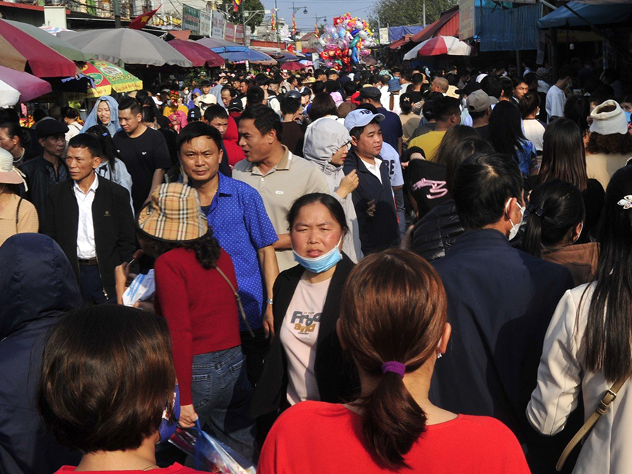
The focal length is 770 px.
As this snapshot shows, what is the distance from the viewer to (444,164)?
5.26 m

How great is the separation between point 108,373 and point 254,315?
2.72 meters

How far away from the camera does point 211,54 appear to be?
21459 millimetres

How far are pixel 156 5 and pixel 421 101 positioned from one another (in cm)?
4785

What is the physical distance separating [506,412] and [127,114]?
20.2 ft

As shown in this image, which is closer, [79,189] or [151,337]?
[151,337]

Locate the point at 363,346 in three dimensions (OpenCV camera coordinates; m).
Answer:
(0.11, 0.25, 1.77)

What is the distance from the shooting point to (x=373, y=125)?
5653mm

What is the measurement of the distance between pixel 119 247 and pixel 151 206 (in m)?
2.09

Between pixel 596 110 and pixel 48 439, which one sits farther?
pixel 596 110

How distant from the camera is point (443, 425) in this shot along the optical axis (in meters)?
1.70

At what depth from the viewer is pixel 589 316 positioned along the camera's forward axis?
7.17 feet

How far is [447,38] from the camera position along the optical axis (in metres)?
22.7

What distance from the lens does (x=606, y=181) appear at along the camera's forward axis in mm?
5327

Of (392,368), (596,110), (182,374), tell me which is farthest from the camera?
(596,110)

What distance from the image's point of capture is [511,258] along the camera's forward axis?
263cm

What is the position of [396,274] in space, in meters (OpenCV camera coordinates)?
(0.19, 0.09, 1.79)

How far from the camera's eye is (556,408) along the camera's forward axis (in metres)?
2.31

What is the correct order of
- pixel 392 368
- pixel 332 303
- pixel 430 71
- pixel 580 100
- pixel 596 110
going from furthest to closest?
pixel 430 71, pixel 580 100, pixel 596 110, pixel 332 303, pixel 392 368

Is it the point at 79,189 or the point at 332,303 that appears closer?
the point at 332,303

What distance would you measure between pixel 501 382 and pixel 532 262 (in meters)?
0.42

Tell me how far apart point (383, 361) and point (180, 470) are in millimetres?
505

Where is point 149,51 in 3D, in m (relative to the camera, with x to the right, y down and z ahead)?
(-3.12, -3.49, 14.36)
